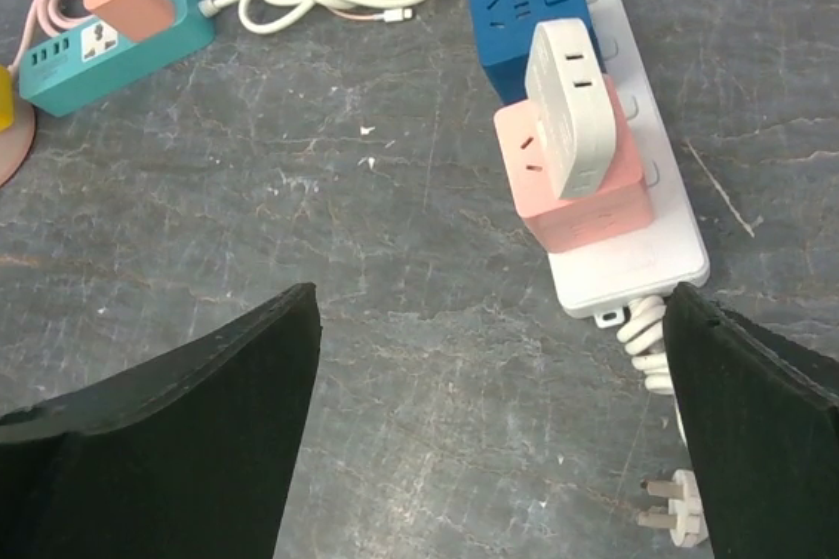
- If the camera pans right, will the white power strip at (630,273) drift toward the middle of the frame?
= yes
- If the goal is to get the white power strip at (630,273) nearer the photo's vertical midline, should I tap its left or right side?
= right
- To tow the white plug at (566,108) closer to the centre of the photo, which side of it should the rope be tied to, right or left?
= left
